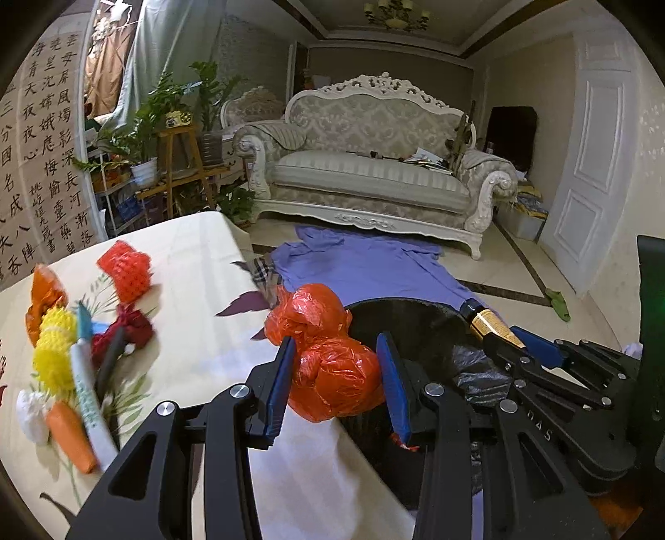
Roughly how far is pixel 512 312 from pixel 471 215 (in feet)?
2.173

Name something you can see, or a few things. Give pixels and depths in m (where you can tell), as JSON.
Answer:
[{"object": "floral tablecloth", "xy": [200, 291], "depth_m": 0.224}, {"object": "orange wrapper", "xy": [44, 295]}, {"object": "black-lined bin", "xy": [420, 324], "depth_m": 0.344}, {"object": "dark red wad", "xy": [133, 328], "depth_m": 0.152}, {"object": "crumpled orange-red plastic bag", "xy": [333, 366], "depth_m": 0.108}, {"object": "red foam net", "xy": [125, 270]}]

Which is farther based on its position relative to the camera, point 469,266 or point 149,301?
point 469,266

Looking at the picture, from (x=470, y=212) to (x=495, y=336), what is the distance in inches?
60.69

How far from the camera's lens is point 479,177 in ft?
4.282

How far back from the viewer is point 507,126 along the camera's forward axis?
7.908 feet

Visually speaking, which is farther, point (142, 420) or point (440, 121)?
point (440, 121)

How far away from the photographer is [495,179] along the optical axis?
4.114 ft

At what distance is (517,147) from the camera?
7.423 ft

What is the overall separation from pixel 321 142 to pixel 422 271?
1.335 metres

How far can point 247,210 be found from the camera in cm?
150.1

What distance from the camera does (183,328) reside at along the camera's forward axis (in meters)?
0.186

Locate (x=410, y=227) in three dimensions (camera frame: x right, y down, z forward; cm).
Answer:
(47.1, -32.8, 154.4)

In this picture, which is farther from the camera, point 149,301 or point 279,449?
point 149,301

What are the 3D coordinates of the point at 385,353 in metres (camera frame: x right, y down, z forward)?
(0.021, 0.031, 0.103)

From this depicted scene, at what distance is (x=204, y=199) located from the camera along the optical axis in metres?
1.274

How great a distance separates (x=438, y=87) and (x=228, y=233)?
521.1 centimetres

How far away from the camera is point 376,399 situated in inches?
4.42
